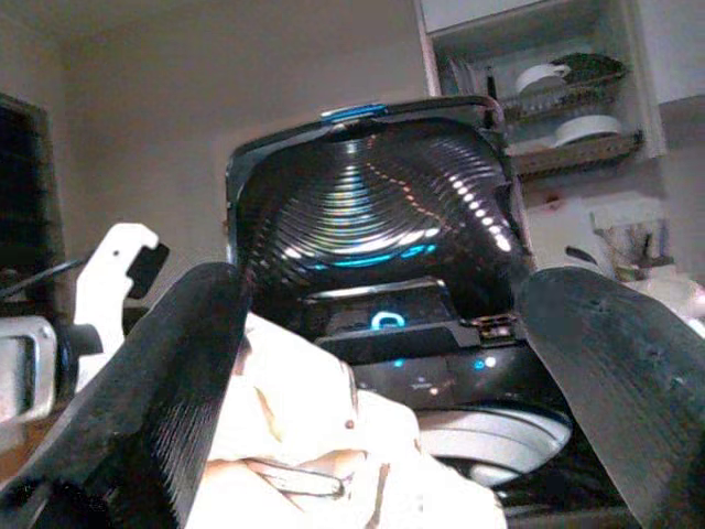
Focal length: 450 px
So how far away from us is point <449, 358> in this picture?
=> 60.5cm, roughly.
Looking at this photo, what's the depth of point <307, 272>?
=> 69.3cm or so.
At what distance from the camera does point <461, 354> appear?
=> 60.6cm from the camera.
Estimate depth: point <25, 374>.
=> It's 23.7cm away.
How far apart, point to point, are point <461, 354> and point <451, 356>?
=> approx 1.4cm
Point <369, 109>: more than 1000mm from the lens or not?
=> No.
